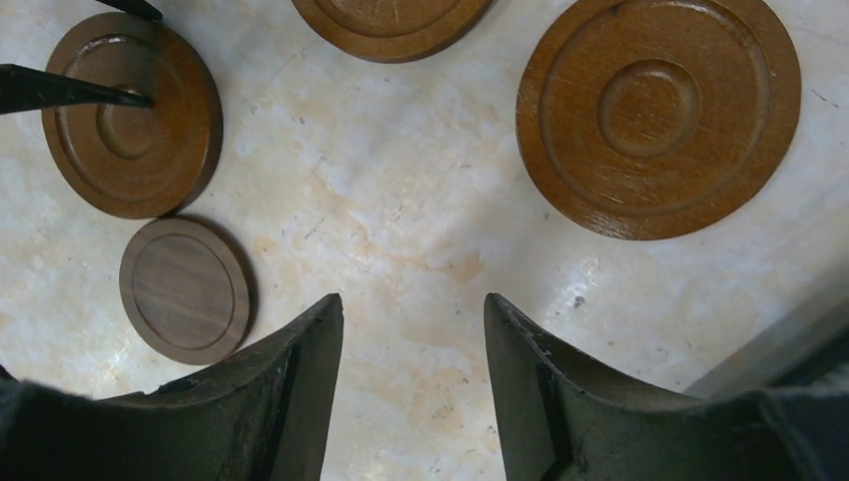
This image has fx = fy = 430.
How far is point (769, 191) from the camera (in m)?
0.184
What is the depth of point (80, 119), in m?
0.243
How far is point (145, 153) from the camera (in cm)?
23.8
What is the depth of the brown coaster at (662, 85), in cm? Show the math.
Actual size ≈ 10.9 cm
Opposite edges: (517, 119), (797, 119)
Size in pixels = 797 - 517 = 280 px
Depth = focal length · actual size / size in pixels = 430 · 10.9 / 280 = 16.7 cm
